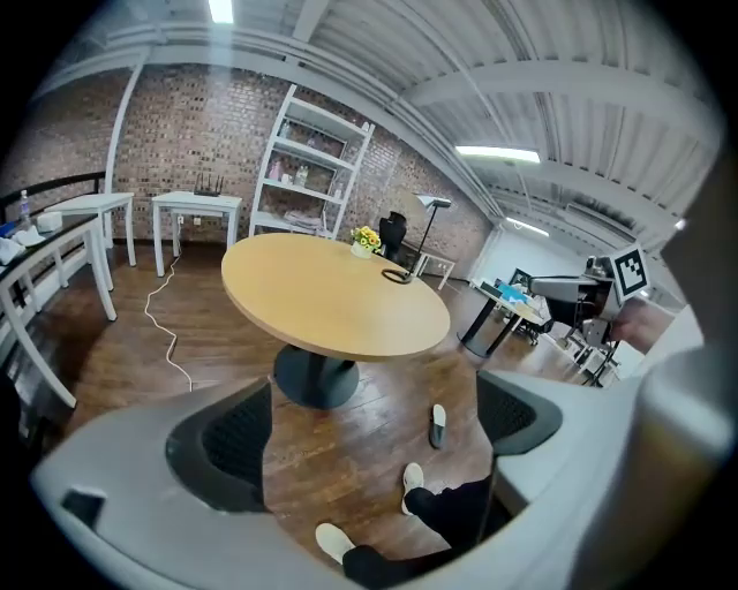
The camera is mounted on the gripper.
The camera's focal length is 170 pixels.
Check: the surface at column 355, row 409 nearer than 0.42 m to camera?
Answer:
no
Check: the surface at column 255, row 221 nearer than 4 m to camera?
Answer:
yes
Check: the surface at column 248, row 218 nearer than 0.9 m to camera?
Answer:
no
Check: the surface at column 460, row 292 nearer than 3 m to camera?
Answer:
no
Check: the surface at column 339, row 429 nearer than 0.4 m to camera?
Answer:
no
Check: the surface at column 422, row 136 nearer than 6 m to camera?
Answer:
yes
